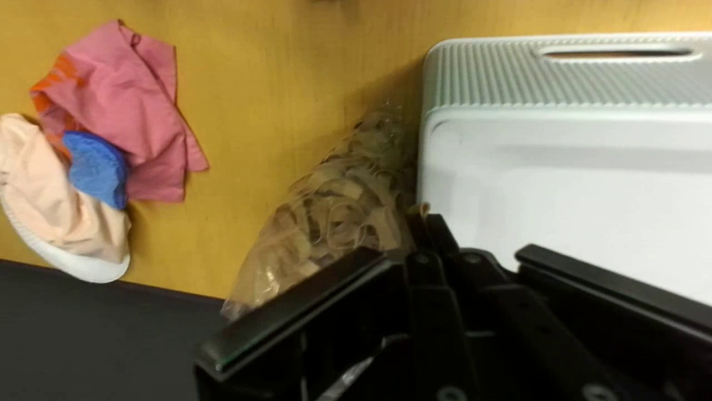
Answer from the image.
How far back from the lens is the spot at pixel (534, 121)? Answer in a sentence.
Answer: The camera sees the spot at pixel (534, 121) at a depth of 10 inches.
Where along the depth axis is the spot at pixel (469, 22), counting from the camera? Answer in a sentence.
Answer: From where the picture was taken, the spot at pixel (469, 22) is about 14 inches away.
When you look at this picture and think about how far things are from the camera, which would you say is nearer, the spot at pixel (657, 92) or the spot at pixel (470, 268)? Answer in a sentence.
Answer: The nearer to the camera, of the spot at pixel (657, 92) and the spot at pixel (470, 268), is the spot at pixel (470, 268).
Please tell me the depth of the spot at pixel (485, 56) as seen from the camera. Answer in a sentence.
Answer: Along the camera's viewing axis, the spot at pixel (485, 56) is 13 inches out.
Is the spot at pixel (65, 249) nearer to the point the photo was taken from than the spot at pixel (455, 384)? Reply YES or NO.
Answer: NO
